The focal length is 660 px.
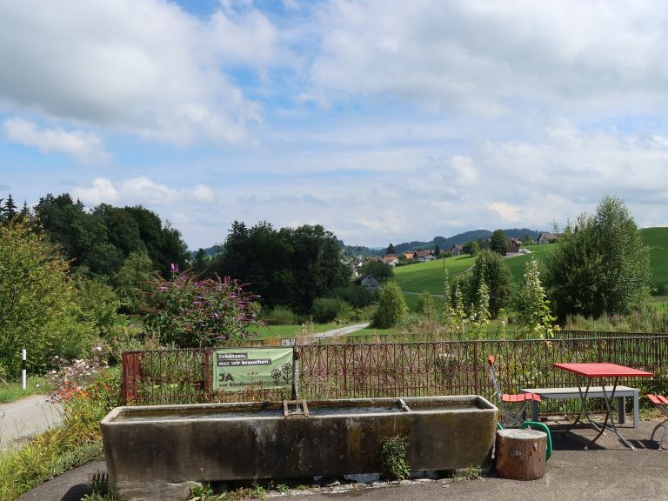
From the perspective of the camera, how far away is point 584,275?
31658mm

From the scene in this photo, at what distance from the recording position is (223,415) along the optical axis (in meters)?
7.73

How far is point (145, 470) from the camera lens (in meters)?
6.68

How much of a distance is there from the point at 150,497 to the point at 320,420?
186cm

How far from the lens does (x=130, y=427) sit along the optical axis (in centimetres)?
668

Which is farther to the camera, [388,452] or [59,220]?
[59,220]

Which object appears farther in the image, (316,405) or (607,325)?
(607,325)

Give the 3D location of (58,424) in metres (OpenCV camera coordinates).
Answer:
(-4.49, 2.84, 10.89)

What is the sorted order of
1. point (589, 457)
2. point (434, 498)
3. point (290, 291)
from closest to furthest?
point (434, 498) < point (589, 457) < point (290, 291)

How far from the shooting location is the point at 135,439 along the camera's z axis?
6.69 m

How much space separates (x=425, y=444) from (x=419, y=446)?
7 cm

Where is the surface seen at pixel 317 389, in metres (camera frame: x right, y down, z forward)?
(-0.27, 2.33, 10.99)

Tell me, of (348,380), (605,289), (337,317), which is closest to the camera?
(348,380)

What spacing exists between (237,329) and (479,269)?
3904cm

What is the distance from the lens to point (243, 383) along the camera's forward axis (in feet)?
29.5

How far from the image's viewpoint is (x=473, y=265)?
52.3 metres

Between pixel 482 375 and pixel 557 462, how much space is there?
369 cm

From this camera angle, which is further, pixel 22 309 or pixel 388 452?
pixel 22 309

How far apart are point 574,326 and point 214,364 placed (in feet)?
70.7

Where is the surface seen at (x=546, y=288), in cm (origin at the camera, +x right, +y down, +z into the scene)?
(1099, 196, 3334)

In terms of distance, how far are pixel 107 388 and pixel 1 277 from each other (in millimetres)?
10338

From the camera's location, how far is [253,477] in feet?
22.2

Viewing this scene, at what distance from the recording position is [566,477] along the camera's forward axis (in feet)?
22.7
